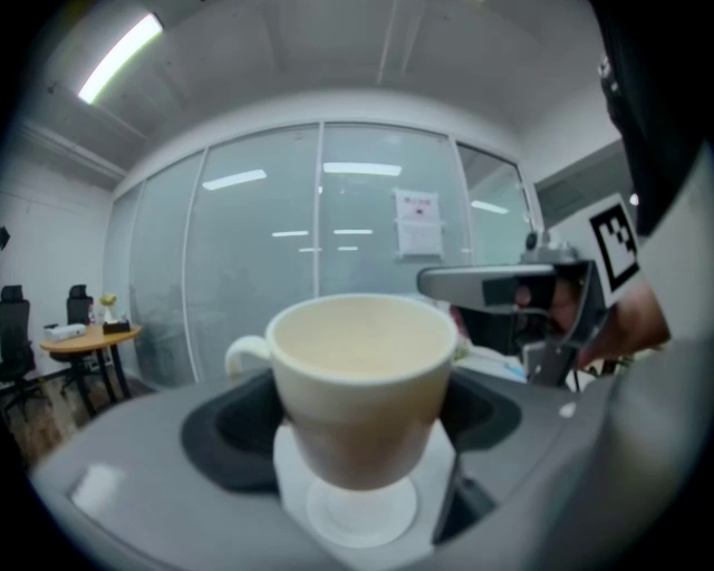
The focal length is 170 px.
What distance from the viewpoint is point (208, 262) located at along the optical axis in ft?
3.088

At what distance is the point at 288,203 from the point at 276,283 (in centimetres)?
52.4

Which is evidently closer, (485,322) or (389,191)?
(485,322)

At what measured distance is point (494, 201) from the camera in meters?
1.120

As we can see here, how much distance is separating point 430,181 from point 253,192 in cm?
124.7

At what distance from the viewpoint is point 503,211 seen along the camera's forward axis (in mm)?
1126

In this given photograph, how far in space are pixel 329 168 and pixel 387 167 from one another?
401mm

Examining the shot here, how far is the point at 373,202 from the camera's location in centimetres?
101.5

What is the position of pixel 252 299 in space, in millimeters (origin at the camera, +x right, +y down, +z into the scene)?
(-669, 81, 962)

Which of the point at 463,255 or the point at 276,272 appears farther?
the point at 463,255

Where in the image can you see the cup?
[363,378]

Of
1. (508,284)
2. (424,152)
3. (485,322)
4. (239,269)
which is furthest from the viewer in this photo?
(424,152)

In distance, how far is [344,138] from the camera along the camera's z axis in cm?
100.7

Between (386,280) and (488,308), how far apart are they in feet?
3.020

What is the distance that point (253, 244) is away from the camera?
96.3 cm

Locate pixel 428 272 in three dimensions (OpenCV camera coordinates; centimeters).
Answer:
(6.0, -1.2, 13.7)

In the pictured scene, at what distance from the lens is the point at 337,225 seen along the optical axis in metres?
0.997

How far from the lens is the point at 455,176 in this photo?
3.495 ft
